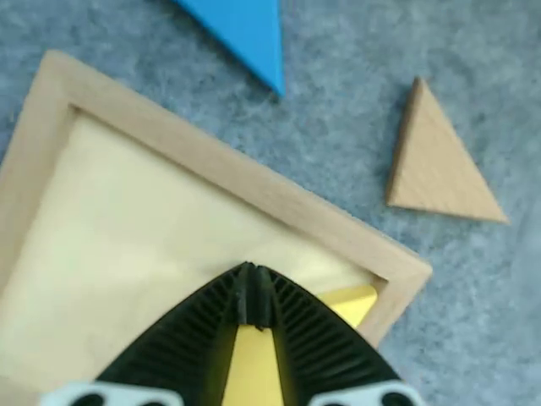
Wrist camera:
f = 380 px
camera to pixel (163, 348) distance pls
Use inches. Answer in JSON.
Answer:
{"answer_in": 3.4}
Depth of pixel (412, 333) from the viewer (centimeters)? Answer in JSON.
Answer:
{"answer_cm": 12.7}
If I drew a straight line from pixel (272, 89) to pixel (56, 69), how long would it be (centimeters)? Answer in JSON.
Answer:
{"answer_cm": 5.9}
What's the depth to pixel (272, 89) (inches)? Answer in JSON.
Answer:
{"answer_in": 4.2}
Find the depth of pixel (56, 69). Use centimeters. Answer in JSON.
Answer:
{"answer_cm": 10.3}
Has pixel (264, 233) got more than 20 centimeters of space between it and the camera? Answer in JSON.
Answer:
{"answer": false}
